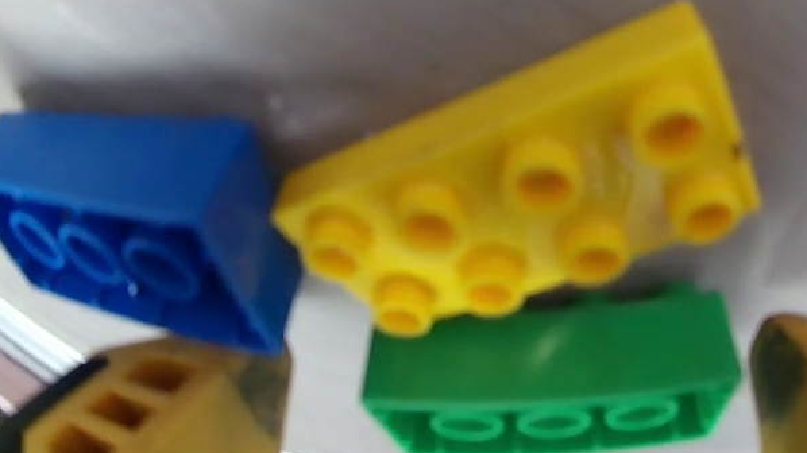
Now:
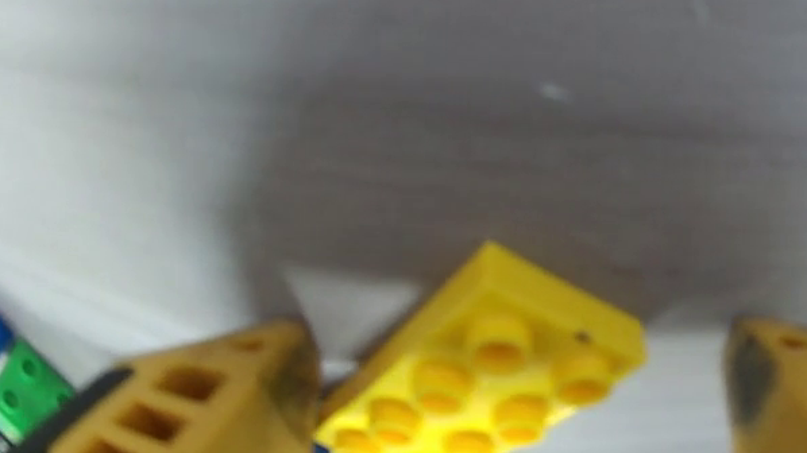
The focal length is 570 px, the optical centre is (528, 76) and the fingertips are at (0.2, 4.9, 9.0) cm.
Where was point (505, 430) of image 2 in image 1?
[568, 255]
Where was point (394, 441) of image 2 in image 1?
[400, 245]
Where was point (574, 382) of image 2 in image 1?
[699, 206]
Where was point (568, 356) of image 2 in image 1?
[707, 170]
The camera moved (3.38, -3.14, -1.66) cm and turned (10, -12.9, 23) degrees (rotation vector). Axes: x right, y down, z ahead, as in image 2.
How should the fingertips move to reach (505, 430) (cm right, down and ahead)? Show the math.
Match in image 1: (568, 255)
Lens distortion: small
With the camera's turn undone = (568, 255) rotated by (-10, 12.9, -23) degrees = (805, 322)
Shift in x = 805 − 505 = 300 px
Pixels from centre = 805 − 528 = 277 px
Depth = (focal length × move right − pixels from centre × move ahead) / shift = (570 × 3.38 − 277 × (-1.66)) / 300 = (1926.6 − (-459.82)) / 300 = 2386.42 / 300 = 8.0 cm
Right of the camera ≈ -0.4 cm
Down from the camera ≈ 5.9 cm
From the fingertips = (right, down, depth) − fingertips = (-0.4, 5.9, 8.0) − (0.2, 4.9, 9.0) = (-0.6, 1.0, -1.0) cm
Between the fingers? yes
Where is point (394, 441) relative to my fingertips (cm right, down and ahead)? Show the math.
Match in image 1: (400, 245)
Lens distortion: too large to triangulate
Estimated depth ≈ 8.2 cm
Right of the camera ≈ -2.4 cm
Down from the camera ≈ 6.5 cm
From the fingertips = (right, down, depth) − fingertips = (-2.4, 6.5, 8.2) − (0.2, 4.9, 9.0) = (-2.6, 1.6, -0.8) cm
Between the fingers? maybe
